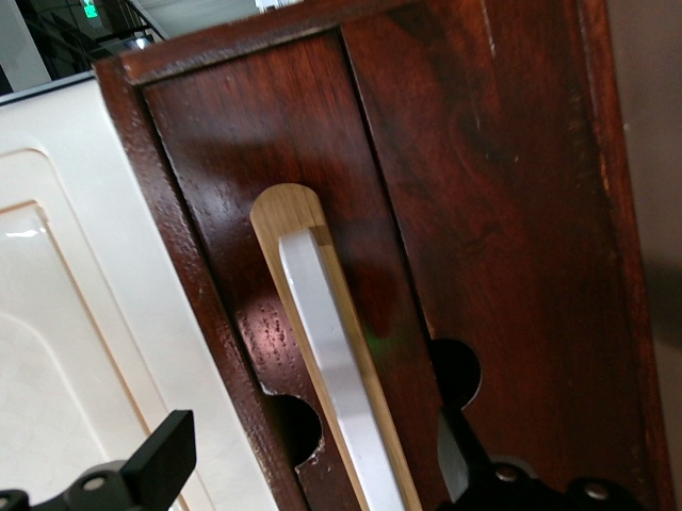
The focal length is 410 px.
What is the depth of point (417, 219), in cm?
18.2
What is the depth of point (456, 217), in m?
0.185
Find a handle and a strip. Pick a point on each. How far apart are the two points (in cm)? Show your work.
Handle: pixel (336, 362), depth ~ 15.7 cm
Strip: pixel (288, 208), depth ~ 17.2 cm
Difference across the image ~ 6.4 cm
Depth difference = 17.2 - 15.7 = 1.5 cm
Total distance = sqrt(difference across the image**2 + depth difference**2) = sqrt(6.4**2 + 1.5**2) = 6.6 cm
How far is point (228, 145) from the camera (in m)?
0.167
